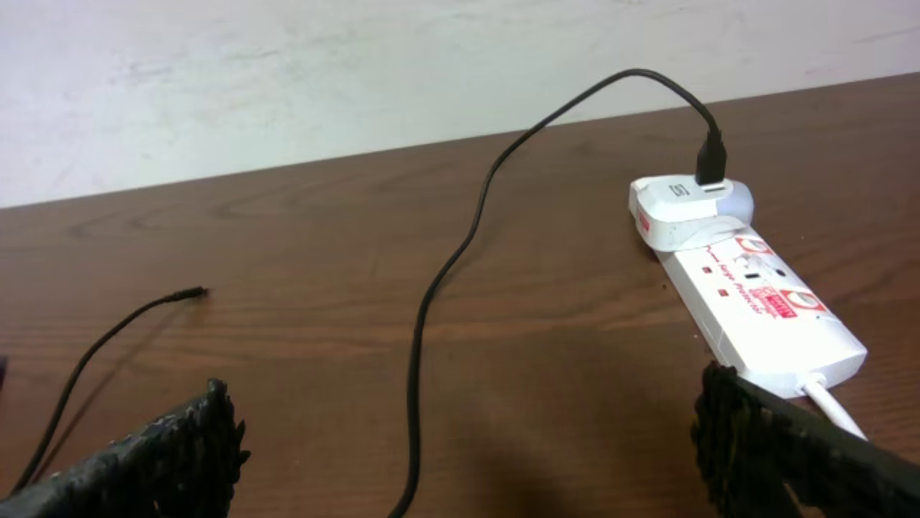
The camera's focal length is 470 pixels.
Operator: If the adapter were pushed to the right in the image, would it end up nearer the photo's centre?
Robot: no
Operator: Which of the gripper's sides, right or left, faces away from the socket from the wrist camera's view?
Robot: left
Operator: Which half of the photo should I crop off to remove the socket, left or right?
Robot: right
